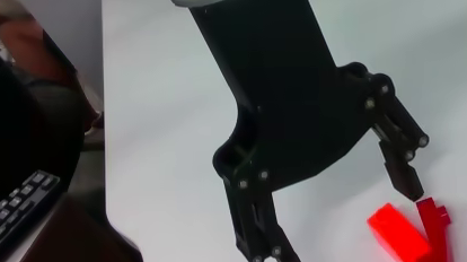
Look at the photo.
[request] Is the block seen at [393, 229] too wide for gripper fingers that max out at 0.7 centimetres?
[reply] yes
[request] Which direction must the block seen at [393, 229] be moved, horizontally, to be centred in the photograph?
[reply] left
